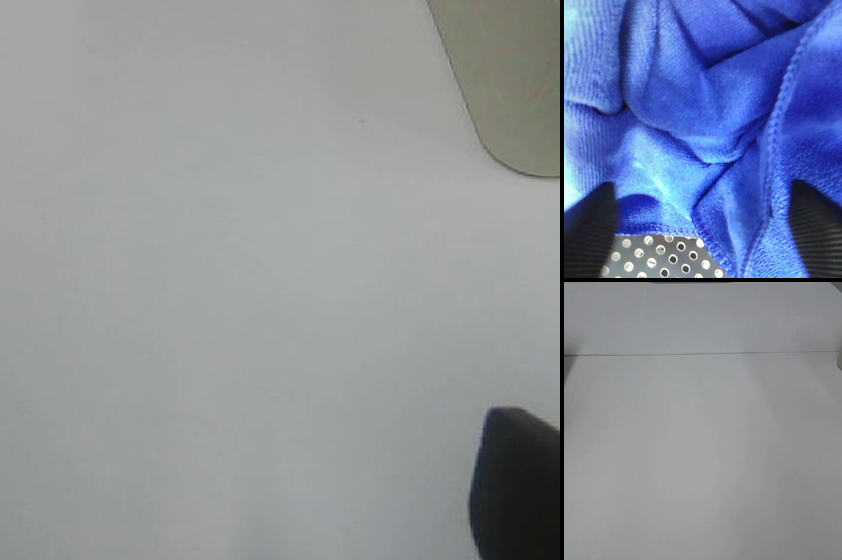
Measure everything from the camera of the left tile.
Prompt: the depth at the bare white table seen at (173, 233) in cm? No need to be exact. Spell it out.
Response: Thirty-nine centimetres

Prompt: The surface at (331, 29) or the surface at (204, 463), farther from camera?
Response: The surface at (331, 29)

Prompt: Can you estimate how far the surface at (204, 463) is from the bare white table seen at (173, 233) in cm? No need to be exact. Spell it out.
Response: Twelve centimetres

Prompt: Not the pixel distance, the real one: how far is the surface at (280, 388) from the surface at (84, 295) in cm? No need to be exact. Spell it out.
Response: Eleven centimetres

